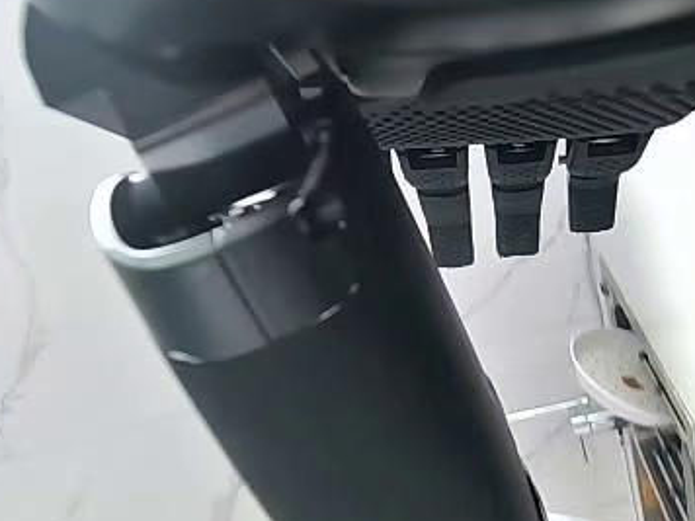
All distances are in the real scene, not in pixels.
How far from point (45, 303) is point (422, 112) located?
3.127 ft

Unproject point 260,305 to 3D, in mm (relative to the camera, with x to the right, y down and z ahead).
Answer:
(-9, 5, 64)

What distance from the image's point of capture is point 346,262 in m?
0.07

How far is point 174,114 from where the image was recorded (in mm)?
59

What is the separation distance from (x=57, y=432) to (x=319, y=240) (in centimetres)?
108.6

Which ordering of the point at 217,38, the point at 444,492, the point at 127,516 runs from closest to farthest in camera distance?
the point at 217,38 → the point at 444,492 → the point at 127,516

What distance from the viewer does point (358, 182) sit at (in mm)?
64

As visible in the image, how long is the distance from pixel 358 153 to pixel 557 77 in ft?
0.07

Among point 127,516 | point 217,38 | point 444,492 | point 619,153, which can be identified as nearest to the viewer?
point 217,38

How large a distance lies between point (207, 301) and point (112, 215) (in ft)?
0.04

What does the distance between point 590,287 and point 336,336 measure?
2.959ft

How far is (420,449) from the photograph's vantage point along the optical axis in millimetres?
74

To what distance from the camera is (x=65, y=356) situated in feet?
3.10

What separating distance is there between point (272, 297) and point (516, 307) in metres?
0.91

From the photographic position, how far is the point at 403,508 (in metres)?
0.08

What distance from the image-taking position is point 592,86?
58 millimetres

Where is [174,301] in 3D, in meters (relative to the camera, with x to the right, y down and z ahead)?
(-0.018, 0.004, 0.065)

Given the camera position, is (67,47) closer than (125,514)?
Yes

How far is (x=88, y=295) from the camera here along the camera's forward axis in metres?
0.90

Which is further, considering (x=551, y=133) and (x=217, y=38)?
(x=551, y=133)

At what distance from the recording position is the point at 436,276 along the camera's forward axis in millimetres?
78

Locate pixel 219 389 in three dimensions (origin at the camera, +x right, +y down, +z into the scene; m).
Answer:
(-0.014, 0.015, 0.070)

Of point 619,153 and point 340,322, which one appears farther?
point 619,153
